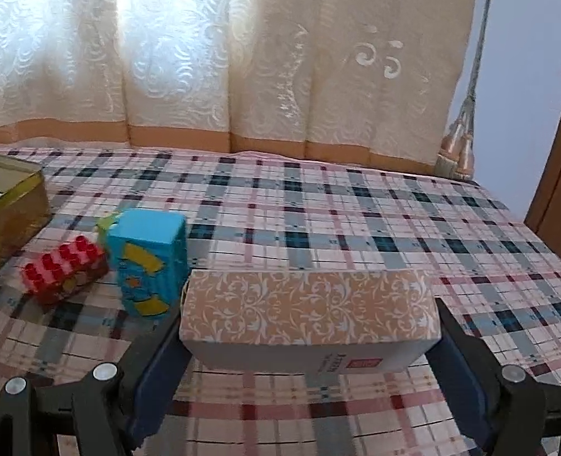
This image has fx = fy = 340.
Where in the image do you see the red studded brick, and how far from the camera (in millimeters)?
(x=64, y=267), 204 mm

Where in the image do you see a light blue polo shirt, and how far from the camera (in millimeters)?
I don't see a light blue polo shirt.

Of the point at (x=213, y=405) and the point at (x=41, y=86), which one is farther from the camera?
The point at (x=41, y=86) is more distant.

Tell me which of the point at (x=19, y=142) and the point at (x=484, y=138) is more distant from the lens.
That's the point at (x=484, y=138).

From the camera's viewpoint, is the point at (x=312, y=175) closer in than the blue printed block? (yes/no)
no

